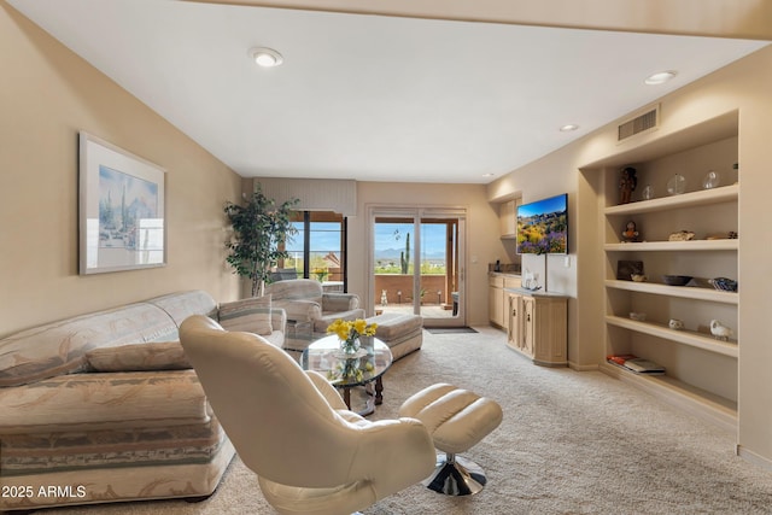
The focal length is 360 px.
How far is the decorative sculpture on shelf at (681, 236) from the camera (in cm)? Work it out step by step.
Edges: (668, 236), (695, 235)
Physical size ≈ 22.6 cm
Apparent size = √((695 - 668)² + (236 - 235)²) = 27 px
Distance from the camera = focal length · physical size / apparent size = 360 · 22.6 / 27 = 301.3 cm
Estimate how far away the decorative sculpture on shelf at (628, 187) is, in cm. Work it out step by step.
Edges: (628, 166), (627, 203)
Physical size ≈ 38.0 cm
Apparent size = √((628 - 627)² + (203 - 166)²) = 37 px
Distance from the camera = focal length · physical size / apparent size = 360 · 38.0 / 37 = 369.7 cm
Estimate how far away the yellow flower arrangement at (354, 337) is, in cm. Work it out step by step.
Edges: (327, 330), (376, 330)
Physical size ≈ 36.1 cm
Apparent size = 376 - 327 = 49 px
Distance from the camera = focal length · physical size / apparent size = 360 · 36.1 / 49 = 265.2 cm
